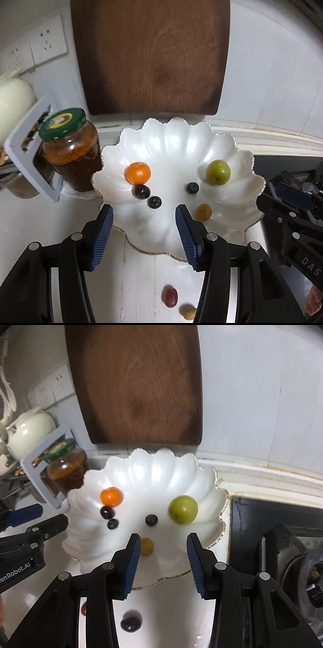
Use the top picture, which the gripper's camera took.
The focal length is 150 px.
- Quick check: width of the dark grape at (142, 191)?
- 3.1 centimeters
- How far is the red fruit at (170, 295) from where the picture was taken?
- 15.5 centimeters
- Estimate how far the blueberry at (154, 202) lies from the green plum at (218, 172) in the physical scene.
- 12.3 centimeters
